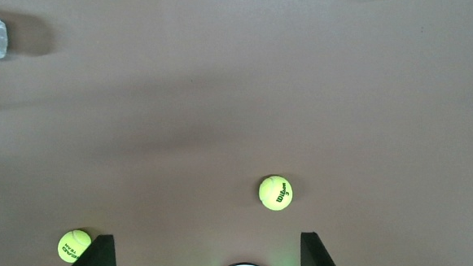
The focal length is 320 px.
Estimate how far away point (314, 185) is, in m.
0.68
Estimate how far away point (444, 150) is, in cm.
65.0
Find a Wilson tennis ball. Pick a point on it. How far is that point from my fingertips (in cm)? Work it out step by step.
Where the fingertips would meet: pixel (208, 237), depth ≈ 16.4 cm
Wilson tennis ball: pixel (74, 243), depth ≈ 69.6 cm
Forward = object depth − fingertip depth = 69.6 − 16.4 = 53.2 cm
Right of the fingertips ≈ -33.4 cm
Down from the fingertips ≈ 20.8 cm
Total distance = √(forward² + right² + down²) = √(53.2² + (-33.4)² + 20.8²) = 66.2 cm
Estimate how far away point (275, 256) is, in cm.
74.3
